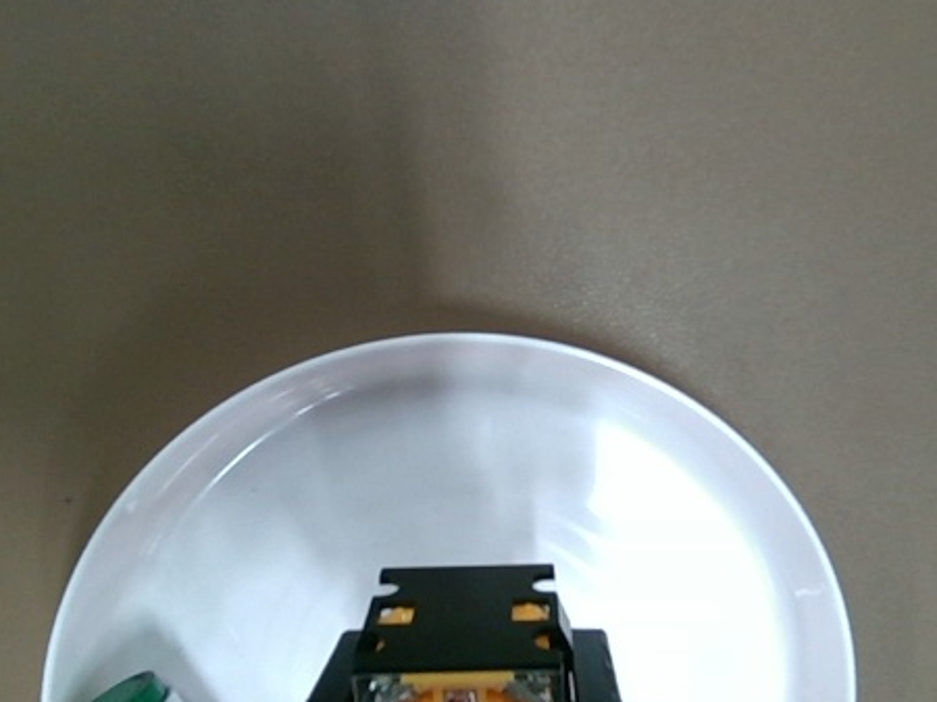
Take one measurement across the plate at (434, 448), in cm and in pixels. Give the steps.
Actual size ≈ 16.1 cm
Edges: (82, 558), (819, 543)
Apparent size = √((819 − 82)² + (558 − 543)²) = 737 px
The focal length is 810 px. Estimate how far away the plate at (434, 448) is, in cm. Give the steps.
Depth = focal length × actual size / apparent size = 810 × 16.1 / 737 = 17.7 cm
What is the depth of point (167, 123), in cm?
17.4
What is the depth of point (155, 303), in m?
0.180
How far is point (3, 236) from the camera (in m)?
0.175
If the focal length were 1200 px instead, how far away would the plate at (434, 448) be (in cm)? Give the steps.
Depth = focal length × actual size / apparent size = 1200 × 16.1 / 737 = 26.2 cm
